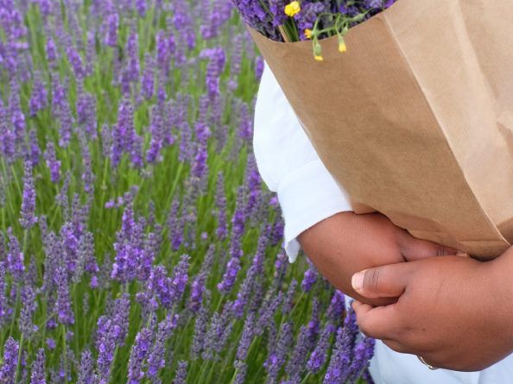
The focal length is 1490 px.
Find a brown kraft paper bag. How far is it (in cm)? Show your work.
Pixel: (439, 106)
Endpoints: (396, 3), (500, 252)
Span in pixels = sqrt((500 - 396)^2 + (252 - 3)^2) = 270 px
True span: about 19.9 cm
Distance = focal length * true span / span in pixels = 1490 * 19.9 / 270 = 109.8 cm
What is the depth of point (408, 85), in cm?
106.2
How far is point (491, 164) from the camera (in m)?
1.115
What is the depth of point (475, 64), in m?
1.090
